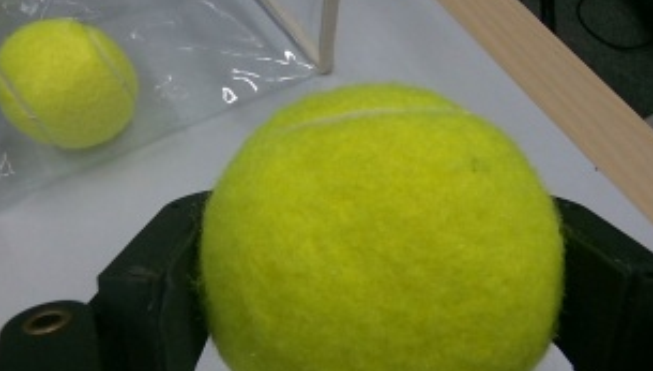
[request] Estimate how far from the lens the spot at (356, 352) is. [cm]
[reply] 6.4 cm
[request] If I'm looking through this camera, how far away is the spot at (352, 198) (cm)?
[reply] 6.8 cm
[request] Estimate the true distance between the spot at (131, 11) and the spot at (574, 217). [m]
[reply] 0.327 m
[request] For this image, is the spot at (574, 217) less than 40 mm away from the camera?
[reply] No
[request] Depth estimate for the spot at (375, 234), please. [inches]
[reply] 2.6 in
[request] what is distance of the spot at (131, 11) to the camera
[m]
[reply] 0.327 m
